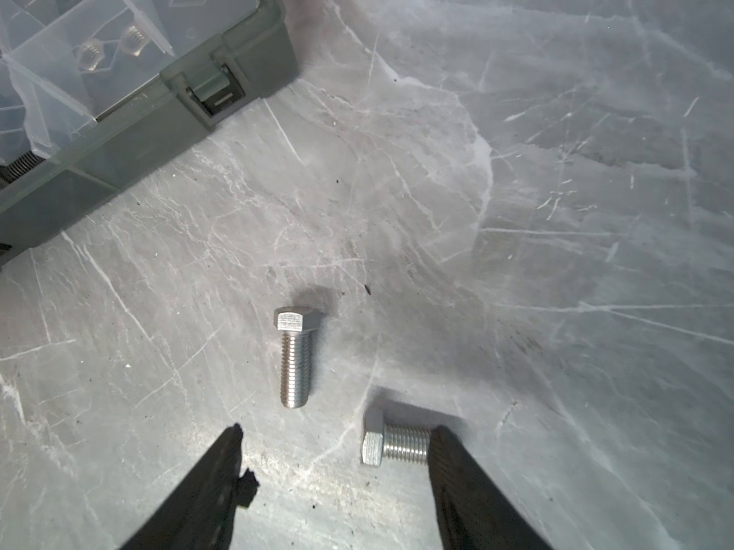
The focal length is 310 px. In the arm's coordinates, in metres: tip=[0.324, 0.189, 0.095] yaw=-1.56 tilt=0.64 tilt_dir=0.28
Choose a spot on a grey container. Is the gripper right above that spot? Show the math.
Grey container: at (35, 195)
Spot straight below the gripper: (361, 384)
Error right in the picture: about -0.184 m
Error up in the picture: about 0.101 m
Picture right, in the arm's axes = (cos(yaw), sin(yaw)) = (cos(-1.56), sin(-1.56)) = (0.011, -1.000)
Picture up, in the arm's axes = (-sin(yaw), cos(yaw)) = (1.000, 0.011)
Move = error right * picture right + error up * picture up = -0.184 * (0.011, -1.000) + 0.101 * (1.000, 0.011) = (0.099, 0.185) m
New position = tip + move = (0.324, 0.189) + (0.099, 0.185) = (0.423, 0.374) m
Length of the move = sqrt(0.099^2 + 0.185^2) = 0.210 m
Lined up (within 0.02 m)? 0.210 >= 0.02, so no
